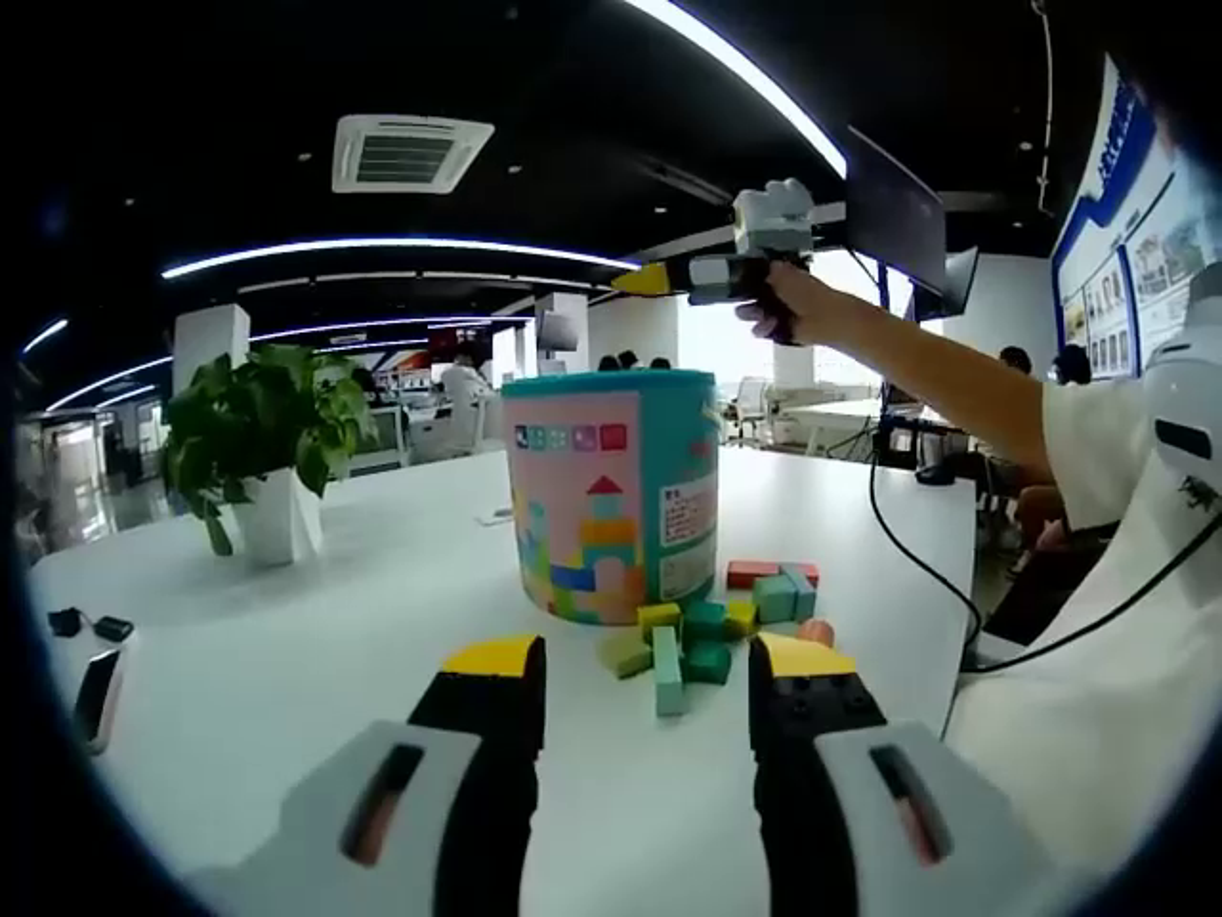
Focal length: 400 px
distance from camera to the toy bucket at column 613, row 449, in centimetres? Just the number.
28.6
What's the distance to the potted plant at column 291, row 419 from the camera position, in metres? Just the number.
0.351
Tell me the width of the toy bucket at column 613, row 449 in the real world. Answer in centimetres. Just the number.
17.0
